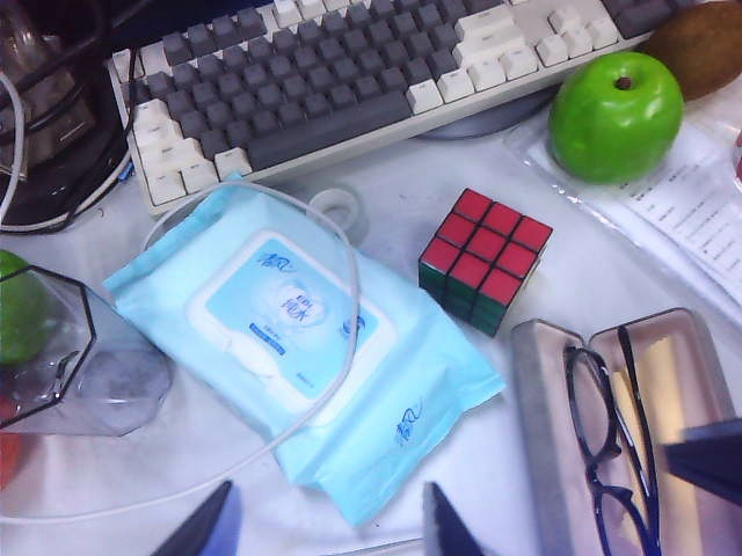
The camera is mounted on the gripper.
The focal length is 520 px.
Operator: Which side of the green apple is the inner side, facing the light-blue tissue pack, in the image, right or left?
Robot: left
Operator: To put the light-blue tissue pack on the opposite side of the green apple in the camera's view, should it be moved right or left?
Robot: right
